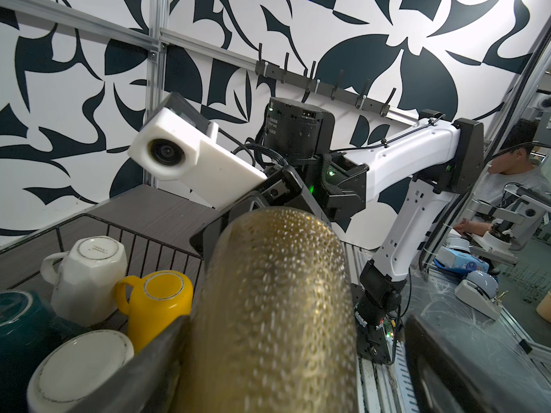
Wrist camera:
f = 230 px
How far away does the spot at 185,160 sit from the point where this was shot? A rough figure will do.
About 15 cm.
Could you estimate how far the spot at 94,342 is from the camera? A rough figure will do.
About 29 cm.
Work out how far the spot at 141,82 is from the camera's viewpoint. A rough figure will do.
About 73 cm.
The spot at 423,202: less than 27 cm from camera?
No.
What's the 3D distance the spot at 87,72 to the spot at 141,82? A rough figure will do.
About 16 cm.
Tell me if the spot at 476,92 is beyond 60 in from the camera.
No.
